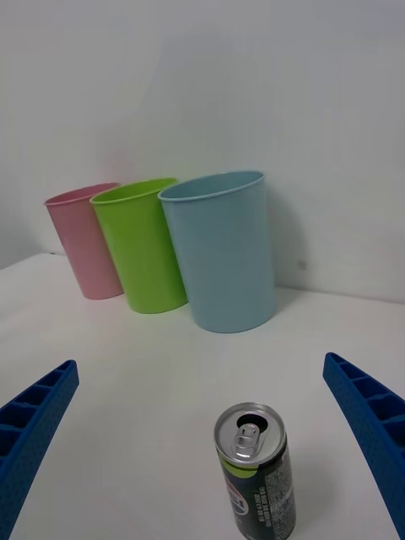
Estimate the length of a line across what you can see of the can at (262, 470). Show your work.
Real size ~ 5.0 cm
Endpoints: (224, 476), (291, 467)
Size in the image = sqrt((291 - 224)**2 + (476 - 467)**2) = 68 px
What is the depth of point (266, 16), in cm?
44.4
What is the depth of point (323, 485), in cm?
28.9
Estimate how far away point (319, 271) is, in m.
0.56
